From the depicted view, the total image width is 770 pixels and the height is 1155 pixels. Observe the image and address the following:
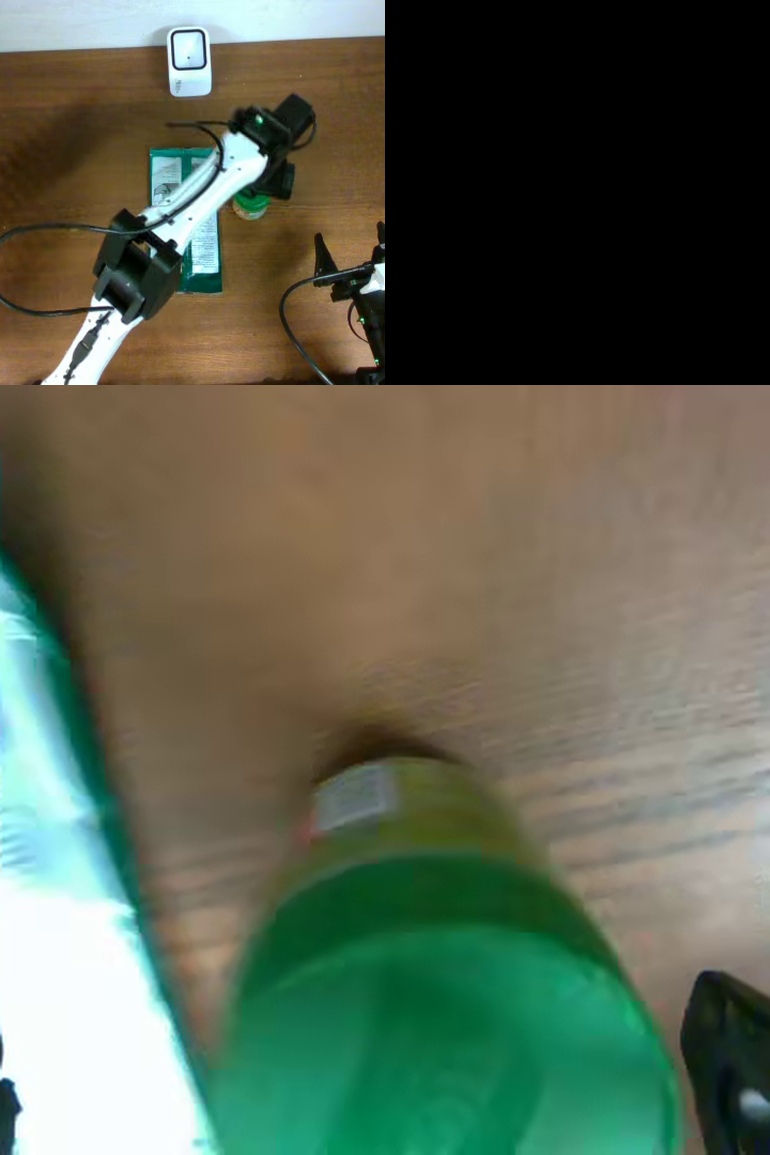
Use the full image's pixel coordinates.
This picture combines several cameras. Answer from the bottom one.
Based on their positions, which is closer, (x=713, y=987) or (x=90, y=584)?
(x=713, y=987)

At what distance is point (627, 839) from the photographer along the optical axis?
17.9 cm

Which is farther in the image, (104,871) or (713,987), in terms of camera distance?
(104,871)

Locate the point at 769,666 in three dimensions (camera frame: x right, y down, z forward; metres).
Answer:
(0.091, -0.025, 0.169)

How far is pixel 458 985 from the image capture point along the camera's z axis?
9.1 centimetres

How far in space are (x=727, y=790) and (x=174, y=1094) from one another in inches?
6.36

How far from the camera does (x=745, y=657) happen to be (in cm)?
16.9

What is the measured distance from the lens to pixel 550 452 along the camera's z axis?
0.509 ft

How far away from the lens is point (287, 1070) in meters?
0.092

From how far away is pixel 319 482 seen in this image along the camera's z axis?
15.5 cm

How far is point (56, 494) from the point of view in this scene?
152 millimetres

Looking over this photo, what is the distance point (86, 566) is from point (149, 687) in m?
0.031

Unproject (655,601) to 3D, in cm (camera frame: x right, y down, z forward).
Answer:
(6.3, -3.9, 16.4)

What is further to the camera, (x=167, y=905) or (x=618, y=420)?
(x=167, y=905)

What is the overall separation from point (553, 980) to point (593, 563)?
106 millimetres

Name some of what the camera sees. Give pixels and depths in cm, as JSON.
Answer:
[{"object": "green-lidded jar", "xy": [441, 985], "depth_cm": 9.1}]

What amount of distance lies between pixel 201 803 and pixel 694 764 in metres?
0.122

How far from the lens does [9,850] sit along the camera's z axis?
15.6 cm
